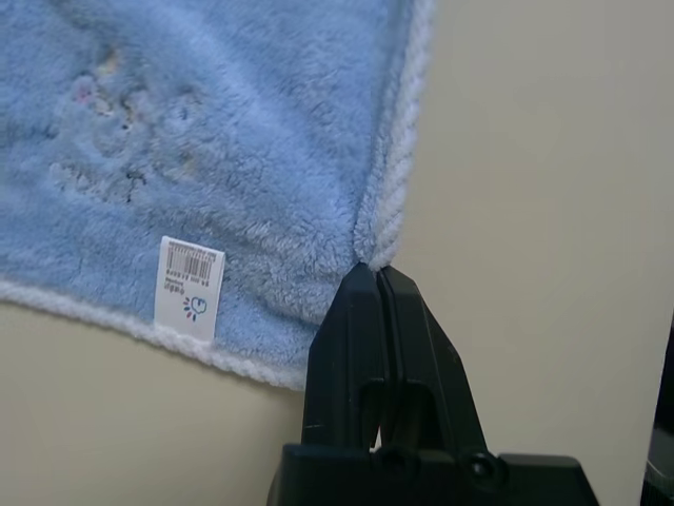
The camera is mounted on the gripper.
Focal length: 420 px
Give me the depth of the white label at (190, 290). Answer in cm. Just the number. 13.1
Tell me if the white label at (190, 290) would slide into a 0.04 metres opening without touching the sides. yes
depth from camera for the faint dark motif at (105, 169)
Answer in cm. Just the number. 13.2
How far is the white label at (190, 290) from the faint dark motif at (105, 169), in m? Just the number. 0.047
